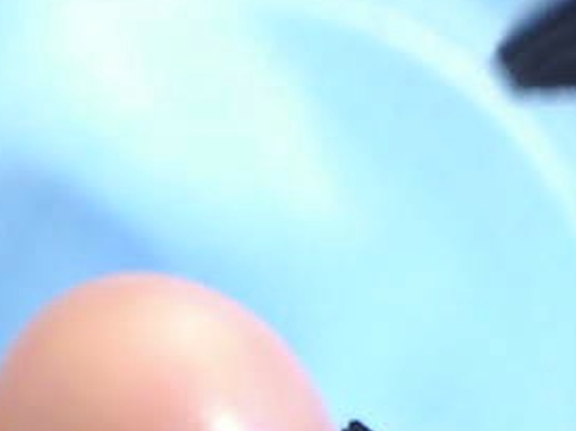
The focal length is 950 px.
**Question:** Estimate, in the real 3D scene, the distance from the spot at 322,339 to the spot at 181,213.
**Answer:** ~39 mm

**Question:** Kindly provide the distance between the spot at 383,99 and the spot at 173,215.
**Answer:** ~53 mm

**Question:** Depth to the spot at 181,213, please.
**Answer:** ~198 mm

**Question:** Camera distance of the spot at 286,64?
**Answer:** ~206 mm

